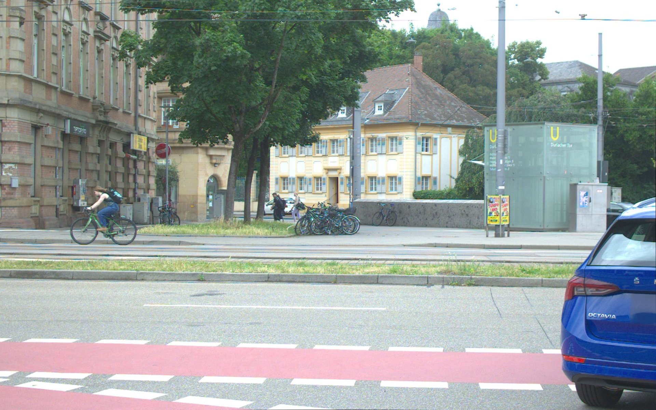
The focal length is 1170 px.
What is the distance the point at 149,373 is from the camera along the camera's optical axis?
9362mm

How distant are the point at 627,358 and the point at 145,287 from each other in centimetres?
1061

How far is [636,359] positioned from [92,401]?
3.76 metres

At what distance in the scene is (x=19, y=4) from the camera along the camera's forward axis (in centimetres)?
3681

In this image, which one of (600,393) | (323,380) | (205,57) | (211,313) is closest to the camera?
(600,393)

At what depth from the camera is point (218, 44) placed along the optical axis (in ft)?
116

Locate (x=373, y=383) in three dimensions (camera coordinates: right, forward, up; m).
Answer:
(0.37, 9.00, -1.40)

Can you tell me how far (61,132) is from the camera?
40420 millimetres

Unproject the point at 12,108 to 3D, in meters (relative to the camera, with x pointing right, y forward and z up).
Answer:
(-9.84, 36.70, 2.88)

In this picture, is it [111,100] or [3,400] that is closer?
[3,400]

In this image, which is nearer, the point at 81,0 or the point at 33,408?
the point at 33,408

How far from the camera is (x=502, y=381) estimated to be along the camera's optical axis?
359 inches

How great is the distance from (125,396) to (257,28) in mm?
29083

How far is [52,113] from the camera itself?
3934cm

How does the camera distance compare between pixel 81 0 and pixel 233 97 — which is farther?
pixel 81 0

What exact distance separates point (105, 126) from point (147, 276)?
30773 millimetres

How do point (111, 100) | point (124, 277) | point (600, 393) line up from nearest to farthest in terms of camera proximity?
1. point (600, 393)
2. point (124, 277)
3. point (111, 100)

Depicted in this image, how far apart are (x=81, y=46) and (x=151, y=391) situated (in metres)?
36.8

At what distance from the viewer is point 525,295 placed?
15.6m

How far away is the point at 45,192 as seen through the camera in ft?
131

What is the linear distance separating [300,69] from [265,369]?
29527 millimetres

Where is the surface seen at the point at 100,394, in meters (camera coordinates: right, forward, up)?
(-1.65, 8.57, -1.41)

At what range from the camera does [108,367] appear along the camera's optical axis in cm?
969
